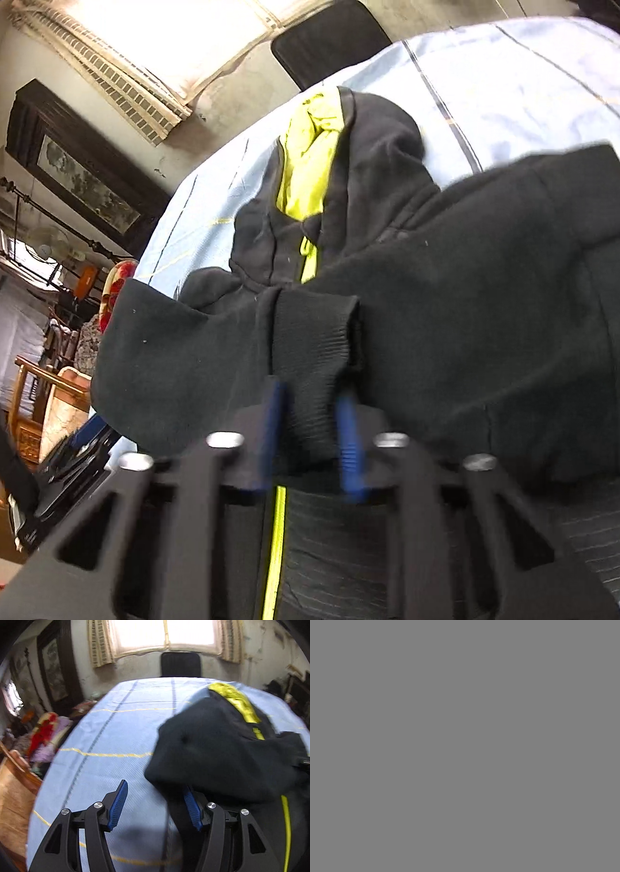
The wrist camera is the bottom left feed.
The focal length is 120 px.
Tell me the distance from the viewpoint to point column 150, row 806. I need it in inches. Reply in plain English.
The camera sees point column 150, row 806 at a depth of 5.3 inches.
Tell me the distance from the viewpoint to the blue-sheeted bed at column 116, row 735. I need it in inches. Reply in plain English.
The camera sees the blue-sheeted bed at column 116, row 735 at a depth of 9.3 inches.
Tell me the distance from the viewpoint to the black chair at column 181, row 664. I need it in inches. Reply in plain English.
The camera sees the black chair at column 181, row 664 at a depth of 36.6 inches.
